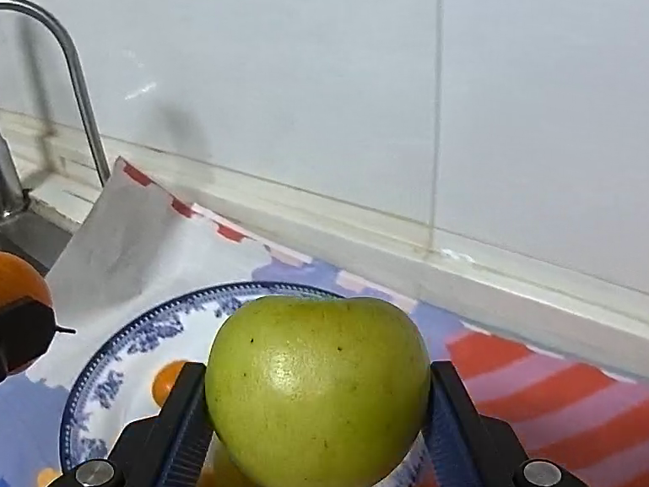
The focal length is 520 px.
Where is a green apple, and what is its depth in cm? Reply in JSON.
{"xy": [316, 390], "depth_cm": 9.6}
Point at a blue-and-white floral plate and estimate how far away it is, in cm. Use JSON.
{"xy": [110, 393], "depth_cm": 30.1}
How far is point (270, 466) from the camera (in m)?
0.10
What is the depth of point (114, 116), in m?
0.49
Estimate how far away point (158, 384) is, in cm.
28.6
